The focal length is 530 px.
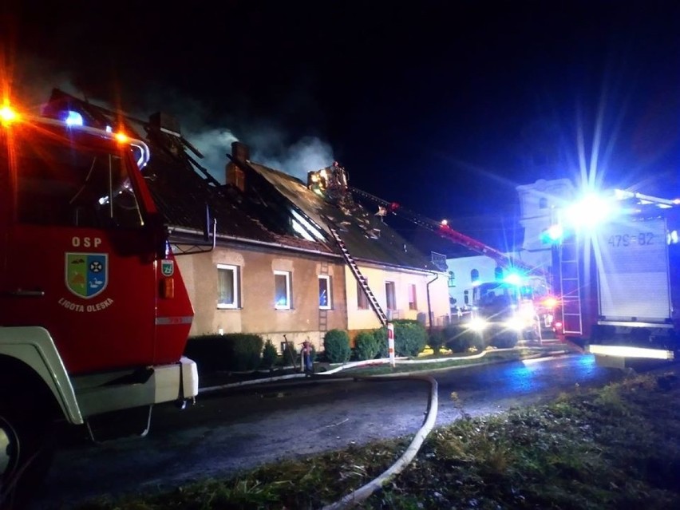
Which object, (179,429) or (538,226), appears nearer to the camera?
(179,429)

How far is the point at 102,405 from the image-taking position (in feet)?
12.7

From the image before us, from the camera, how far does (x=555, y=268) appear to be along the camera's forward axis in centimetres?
1025

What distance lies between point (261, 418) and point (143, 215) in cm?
391

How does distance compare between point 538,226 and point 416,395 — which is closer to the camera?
point 416,395

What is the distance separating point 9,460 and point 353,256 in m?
15.3

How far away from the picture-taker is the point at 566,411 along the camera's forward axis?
6840 millimetres

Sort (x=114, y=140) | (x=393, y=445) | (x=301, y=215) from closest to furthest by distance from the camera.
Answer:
(x=114, y=140) → (x=393, y=445) → (x=301, y=215)

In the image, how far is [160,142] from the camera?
1803 centimetres

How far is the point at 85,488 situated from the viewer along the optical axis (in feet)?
14.4

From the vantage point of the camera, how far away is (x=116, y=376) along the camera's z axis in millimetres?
4066

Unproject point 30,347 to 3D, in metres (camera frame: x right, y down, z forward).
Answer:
(-2.06, 0.62, 3.54)

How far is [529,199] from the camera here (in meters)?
43.3

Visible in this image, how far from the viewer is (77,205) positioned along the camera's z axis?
4250 mm

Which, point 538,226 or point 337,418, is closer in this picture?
point 337,418

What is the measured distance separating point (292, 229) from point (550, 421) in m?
13.4

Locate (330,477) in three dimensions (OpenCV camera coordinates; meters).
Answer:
(-0.08, 1.82, 4.36)

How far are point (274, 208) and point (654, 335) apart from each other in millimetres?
13361

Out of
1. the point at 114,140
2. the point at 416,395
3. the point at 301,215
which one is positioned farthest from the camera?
the point at 301,215

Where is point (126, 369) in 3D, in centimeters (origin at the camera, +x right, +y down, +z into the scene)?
(-166, 89, 412)

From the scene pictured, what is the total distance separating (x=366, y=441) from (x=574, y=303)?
19.2 ft

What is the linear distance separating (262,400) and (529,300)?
703 inches

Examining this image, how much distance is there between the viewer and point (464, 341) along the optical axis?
18.0 metres
